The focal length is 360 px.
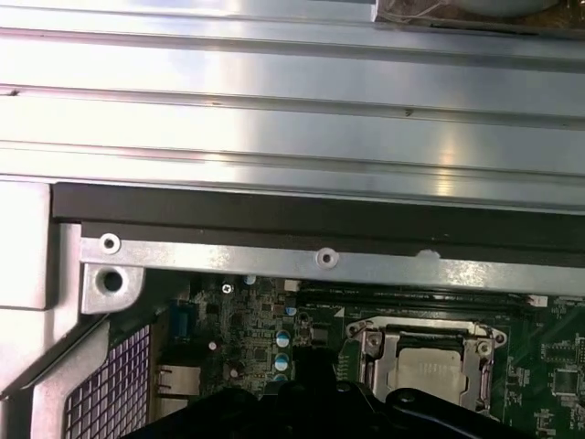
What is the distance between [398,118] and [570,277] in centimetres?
19.8

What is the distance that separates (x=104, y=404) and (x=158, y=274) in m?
0.070

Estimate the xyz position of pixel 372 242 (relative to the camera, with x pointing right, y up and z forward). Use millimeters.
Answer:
(18, -4, 83)

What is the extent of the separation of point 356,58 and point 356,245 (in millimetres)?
215

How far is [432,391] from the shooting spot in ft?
0.743

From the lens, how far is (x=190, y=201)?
0.272 feet

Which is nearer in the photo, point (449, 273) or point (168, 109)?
point (449, 273)

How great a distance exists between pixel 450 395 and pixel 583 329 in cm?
9.9

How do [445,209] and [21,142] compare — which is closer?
[445,209]

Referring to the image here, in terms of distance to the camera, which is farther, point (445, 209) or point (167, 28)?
point (167, 28)

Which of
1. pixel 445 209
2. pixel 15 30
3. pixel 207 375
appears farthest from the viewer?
pixel 15 30

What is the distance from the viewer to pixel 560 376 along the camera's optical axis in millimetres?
234

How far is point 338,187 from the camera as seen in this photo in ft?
0.857

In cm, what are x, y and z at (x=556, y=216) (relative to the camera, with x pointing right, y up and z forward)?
(6.0, 0.2, 8.2)

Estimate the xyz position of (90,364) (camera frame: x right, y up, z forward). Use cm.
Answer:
(-5.6, -3.9, 10.0)

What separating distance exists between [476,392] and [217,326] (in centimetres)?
17.2

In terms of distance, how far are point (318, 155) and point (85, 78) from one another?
16.9 centimetres

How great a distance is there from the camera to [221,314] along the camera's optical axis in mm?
237

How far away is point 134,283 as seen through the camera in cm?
8.6

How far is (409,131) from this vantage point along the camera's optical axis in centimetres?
25.9

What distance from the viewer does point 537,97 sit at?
255 mm

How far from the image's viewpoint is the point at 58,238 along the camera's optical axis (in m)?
0.085

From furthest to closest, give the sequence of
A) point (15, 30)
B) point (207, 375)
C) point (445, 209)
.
1. point (15, 30)
2. point (207, 375)
3. point (445, 209)
